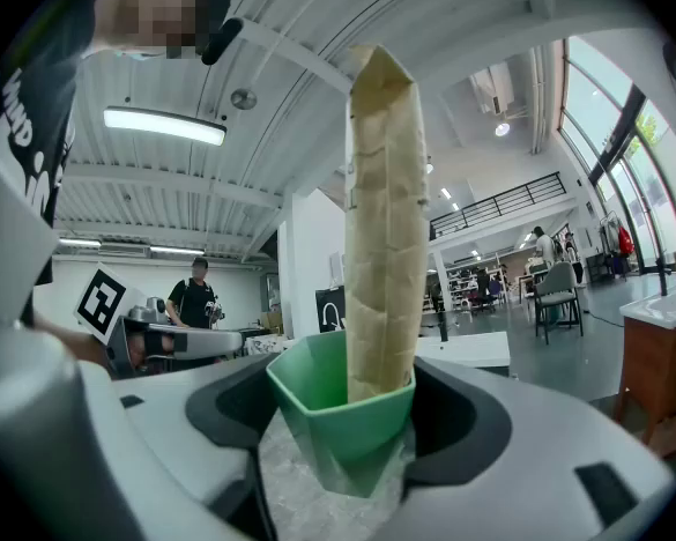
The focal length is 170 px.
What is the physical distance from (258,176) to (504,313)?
5.370m

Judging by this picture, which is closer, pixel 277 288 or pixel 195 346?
pixel 195 346

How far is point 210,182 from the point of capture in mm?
1956

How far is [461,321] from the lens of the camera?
3428mm

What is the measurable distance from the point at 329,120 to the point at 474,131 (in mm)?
6119

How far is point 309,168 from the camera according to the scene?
6.378 feet

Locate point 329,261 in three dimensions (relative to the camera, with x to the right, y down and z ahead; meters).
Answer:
(-0.169, -0.179, 3.590)

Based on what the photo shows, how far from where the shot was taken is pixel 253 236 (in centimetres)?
372.9

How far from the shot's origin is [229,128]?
4.429ft

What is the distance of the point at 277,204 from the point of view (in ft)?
8.383

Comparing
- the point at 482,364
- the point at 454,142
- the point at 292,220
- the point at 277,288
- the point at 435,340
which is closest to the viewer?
the point at 482,364

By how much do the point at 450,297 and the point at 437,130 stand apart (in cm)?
562.9

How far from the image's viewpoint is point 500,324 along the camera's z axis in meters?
2.359

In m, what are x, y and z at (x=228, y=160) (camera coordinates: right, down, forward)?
(-1.348, -1.338, 1.746)

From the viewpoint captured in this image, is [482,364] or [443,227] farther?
[443,227]

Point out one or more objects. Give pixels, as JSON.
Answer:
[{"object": "green plastic cup", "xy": [324, 402]}, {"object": "tall tan paper-wrapped roll", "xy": [383, 235]}]

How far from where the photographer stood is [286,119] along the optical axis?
1396mm

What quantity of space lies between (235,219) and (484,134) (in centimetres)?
786.7
